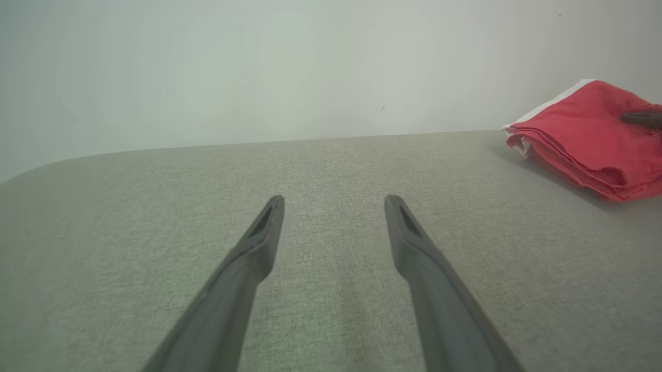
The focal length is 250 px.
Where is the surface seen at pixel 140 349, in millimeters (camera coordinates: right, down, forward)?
(-104, 84, 131)

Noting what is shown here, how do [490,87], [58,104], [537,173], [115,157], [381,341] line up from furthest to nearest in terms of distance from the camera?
1. [490,87]
2. [58,104]
3. [115,157]
4. [537,173]
5. [381,341]

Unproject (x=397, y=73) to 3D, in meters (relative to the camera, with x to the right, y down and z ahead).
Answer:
(0.139, -0.254, 0.509)

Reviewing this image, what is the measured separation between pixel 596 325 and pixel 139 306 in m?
0.290

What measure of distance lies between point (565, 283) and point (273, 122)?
0.493 m

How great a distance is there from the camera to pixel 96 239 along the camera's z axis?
0.193 metres

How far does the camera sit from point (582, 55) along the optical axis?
0.568 meters

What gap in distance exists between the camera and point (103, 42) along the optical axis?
383mm

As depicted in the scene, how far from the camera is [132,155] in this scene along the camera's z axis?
330mm

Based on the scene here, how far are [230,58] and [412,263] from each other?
1.601 ft

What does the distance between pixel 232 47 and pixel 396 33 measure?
11.96 inches

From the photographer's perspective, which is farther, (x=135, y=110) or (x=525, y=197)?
(x=135, y=110)

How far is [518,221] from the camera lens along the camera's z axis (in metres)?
0.219

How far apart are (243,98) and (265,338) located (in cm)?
44.9

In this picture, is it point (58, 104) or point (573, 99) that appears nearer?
point (573, 99)

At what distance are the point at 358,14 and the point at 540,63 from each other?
45.9 centimetres

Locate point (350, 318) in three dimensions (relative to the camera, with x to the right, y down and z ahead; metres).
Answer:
(0.012, 0.073, 0.149)

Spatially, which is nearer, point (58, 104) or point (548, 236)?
point (548, 236)

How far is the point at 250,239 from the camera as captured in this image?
83 mm

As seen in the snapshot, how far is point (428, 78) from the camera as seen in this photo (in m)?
0.528

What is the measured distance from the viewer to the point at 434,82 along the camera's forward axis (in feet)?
1.758

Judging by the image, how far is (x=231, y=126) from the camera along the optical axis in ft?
1.634

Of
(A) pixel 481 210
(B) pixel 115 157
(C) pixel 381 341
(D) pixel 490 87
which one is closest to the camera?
(C) pixel 381 341
